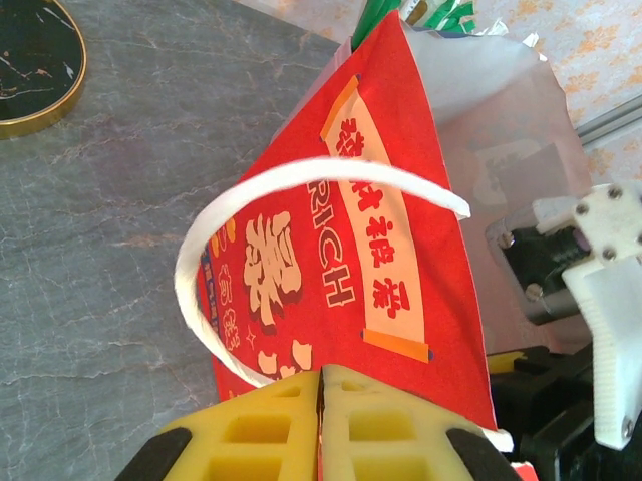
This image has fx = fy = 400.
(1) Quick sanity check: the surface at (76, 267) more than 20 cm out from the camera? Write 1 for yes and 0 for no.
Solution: 1
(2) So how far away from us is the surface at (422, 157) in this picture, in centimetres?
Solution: Somewhere near 12.7 cm.
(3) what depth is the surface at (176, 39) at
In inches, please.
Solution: Roughly 16.0 in from the viewpoint.
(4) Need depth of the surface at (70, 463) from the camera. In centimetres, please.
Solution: I'd say 26.5 cm.
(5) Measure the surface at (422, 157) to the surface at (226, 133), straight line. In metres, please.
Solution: It comes to 0.315 m.
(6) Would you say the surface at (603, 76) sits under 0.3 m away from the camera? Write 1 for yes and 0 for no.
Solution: 0
